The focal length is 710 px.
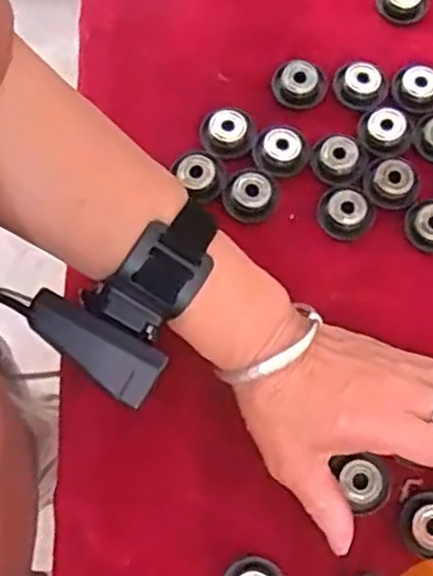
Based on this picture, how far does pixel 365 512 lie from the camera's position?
1.179 feet

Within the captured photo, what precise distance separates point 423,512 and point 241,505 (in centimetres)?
9.4

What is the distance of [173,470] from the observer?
37.9 centimetres

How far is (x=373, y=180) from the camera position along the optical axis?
0.413 meters

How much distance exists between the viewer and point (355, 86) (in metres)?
0.431

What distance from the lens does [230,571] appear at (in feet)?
1.182

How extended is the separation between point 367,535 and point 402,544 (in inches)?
0.74

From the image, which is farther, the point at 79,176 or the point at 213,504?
the point at 213,504

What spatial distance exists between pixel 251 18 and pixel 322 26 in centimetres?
4.8

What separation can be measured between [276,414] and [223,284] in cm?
6.8

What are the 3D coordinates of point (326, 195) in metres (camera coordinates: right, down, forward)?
(0.066, -0.054, 0.415)

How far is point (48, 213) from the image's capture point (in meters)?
0.313

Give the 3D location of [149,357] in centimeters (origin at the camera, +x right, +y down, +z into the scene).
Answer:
(-3.1, 3.3, 34.1)

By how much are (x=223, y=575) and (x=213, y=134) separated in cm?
24.6

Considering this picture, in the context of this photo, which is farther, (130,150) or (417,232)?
(417,232)

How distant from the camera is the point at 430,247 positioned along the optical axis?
1.324 ft

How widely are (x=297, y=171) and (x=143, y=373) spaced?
15.7cm

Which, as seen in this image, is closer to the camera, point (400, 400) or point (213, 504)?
point (400, 400)

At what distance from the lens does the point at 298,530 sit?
0.365 m

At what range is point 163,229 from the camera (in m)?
0.325

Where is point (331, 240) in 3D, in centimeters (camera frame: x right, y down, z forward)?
(6.8, -2.8, 41.3)
